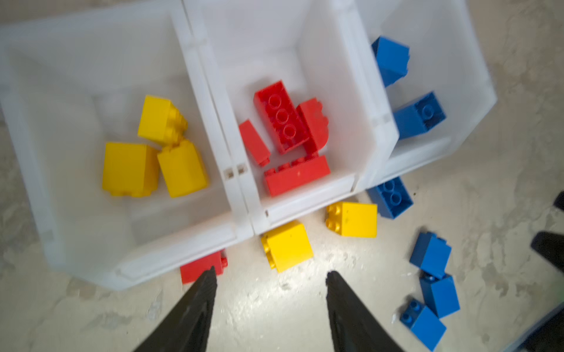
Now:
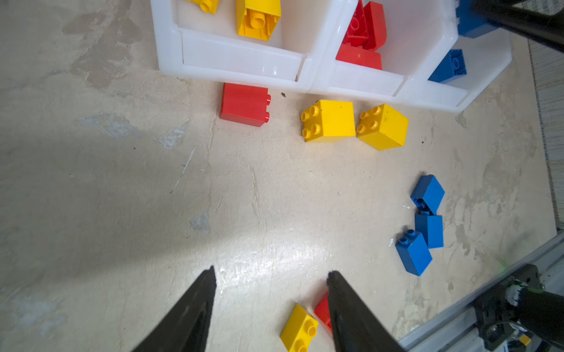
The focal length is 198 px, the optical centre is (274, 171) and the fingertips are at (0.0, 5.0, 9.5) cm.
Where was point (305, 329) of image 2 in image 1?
out of view
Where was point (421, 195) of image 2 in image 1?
[419, 263]
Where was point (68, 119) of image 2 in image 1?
[77, 331]
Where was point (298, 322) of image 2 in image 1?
out of view
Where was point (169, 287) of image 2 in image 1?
out of view
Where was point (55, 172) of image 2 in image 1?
out of view
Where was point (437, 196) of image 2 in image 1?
[441, 255]
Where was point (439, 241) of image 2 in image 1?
[452, 305]
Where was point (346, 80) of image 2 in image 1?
[287, 210]
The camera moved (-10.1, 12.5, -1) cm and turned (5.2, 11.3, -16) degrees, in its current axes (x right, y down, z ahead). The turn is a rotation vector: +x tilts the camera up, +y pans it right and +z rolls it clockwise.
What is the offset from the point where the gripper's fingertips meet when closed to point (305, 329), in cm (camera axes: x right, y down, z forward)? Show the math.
Match in image 1: out of view, so can't triangulate
Estimated depth: about 17.1 cm
Right of the camera: about 2.6 cm
Down from the camera: about 12.9 cm
Offset = (right, down, depth) - fingertips = (2.6, 12.9, 17.1) - (0.0, 5.0, 9.5) = (2.6, 7.9, 7.6) cm
Between the fingers? no
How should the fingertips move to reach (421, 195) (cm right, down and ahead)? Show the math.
Match in image 1: (419, 263)
Lens distortion: small
Without the rotation = (419, 263) rotated by (-5.2, -11.3, 16) degrees = (342, 305)
Shift in y = 305 - 195 = 110 px
Pixels from centre = 305 - 171 = 134 px
Depth = (focal length * move down - pixels from centre * move ahead) / shift = (198 * 12.5 - 134 * (-1)) / 110 = (2475 - (-134)) / 110 = 2609 / 110 = 23.7 cm
Right of the camera: about 17.7 cm
Down from the camera: about 2.7 cm
Offset = (right, down, depth) - fingertips = (17.7, 2.7, 23.7) - (0.0, 5.0, 9.5) = (17.7, -2.3, 14.2) cm
Between the fingers? no
